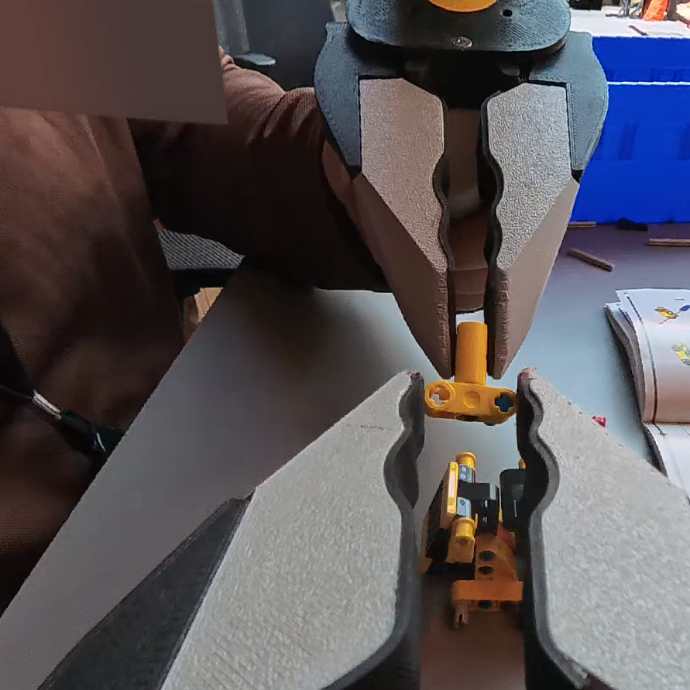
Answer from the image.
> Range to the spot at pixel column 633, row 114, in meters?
Approx. 0.432 m
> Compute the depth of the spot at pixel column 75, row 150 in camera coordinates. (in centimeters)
Approx. 36.8 cm
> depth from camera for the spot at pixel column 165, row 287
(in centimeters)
Approx. 42.8 cm
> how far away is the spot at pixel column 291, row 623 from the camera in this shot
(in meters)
Approx. 0.074 m
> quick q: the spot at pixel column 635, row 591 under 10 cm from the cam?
Yes
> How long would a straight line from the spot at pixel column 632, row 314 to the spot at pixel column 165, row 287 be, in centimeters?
Approx. 28.3 cm
